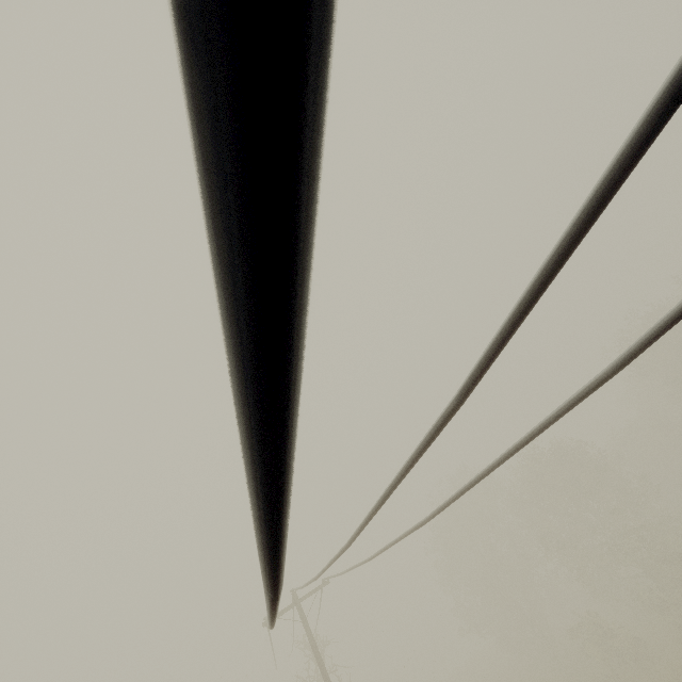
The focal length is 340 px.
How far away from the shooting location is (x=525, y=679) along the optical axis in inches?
1171

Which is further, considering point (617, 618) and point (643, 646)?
point (617, 618)

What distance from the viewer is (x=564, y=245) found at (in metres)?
1.25

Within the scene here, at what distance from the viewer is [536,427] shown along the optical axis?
3.12 m

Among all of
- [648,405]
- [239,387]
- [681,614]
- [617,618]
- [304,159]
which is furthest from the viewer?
[648,405]

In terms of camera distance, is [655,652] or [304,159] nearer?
[304,159]

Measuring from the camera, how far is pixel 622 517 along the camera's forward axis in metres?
28.1

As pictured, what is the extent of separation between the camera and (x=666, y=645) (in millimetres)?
22828

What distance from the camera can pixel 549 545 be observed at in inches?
1080

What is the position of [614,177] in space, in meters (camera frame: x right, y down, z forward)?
(0.86, -0.51, 1.07)

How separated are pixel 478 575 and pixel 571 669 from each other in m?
8.15

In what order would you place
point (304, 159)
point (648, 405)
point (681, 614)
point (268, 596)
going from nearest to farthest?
point (304, 159)
point (268, 596)
point (681, 614)
point (648, 405)

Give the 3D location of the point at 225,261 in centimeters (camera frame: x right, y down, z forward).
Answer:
(-8, -6, 24)

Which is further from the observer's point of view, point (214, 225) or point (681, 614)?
point (681, 614)

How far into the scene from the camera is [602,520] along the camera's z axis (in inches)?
1096

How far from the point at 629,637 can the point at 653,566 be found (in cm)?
506

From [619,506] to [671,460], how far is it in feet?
66.7
